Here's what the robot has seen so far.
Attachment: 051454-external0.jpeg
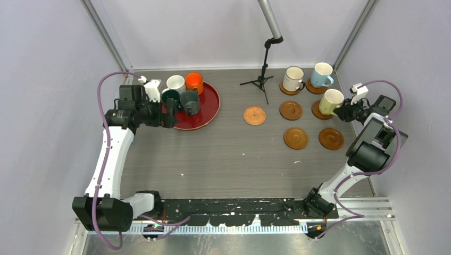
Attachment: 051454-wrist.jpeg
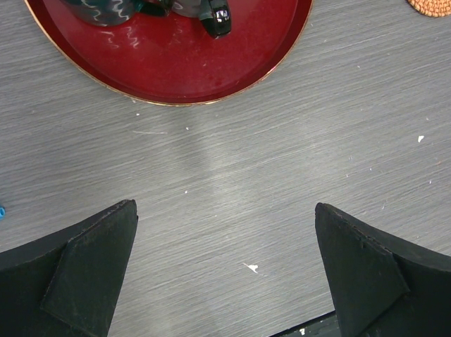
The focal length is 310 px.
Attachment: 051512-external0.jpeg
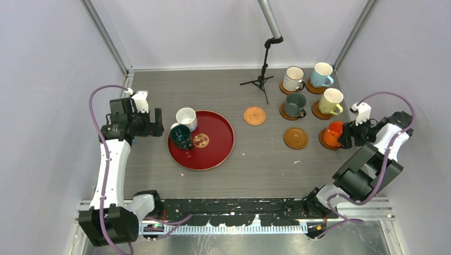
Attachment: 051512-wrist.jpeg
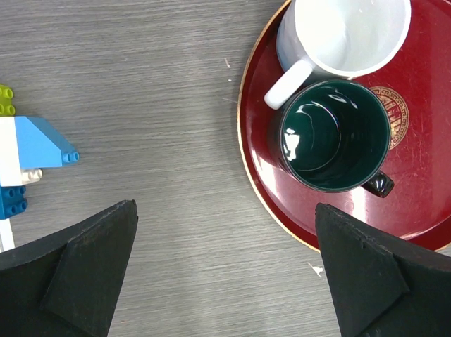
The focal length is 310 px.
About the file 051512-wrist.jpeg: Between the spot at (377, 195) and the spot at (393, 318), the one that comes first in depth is the spot at (393, 318).
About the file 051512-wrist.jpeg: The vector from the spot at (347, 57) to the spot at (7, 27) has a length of 0.33 metres.
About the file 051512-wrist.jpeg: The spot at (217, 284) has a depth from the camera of 0.34 metres.
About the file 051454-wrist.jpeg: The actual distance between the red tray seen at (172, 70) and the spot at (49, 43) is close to 0.13 metres.
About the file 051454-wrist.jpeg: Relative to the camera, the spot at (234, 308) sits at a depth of 0.38 metres.
